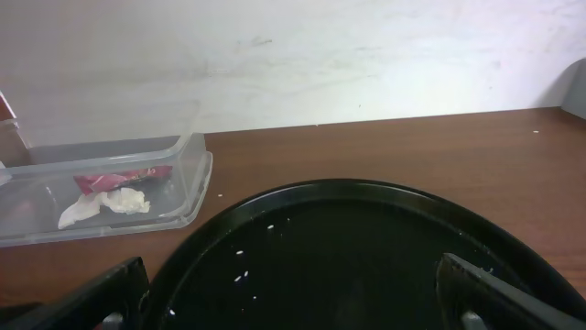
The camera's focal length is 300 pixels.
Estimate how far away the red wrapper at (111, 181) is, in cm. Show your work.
True size ≈ 11.6 cm
Edge pixels: (78, 186), (168, 174)
Apparent size = √((168 − 78)² + (186 − 174)²) = 91 px
Depth = focal length × true size / apparent size = 300 × 11.6 / 91 = 38.2 cm
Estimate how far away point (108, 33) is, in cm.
51.9
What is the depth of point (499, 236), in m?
0.30
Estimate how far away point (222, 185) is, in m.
0.45
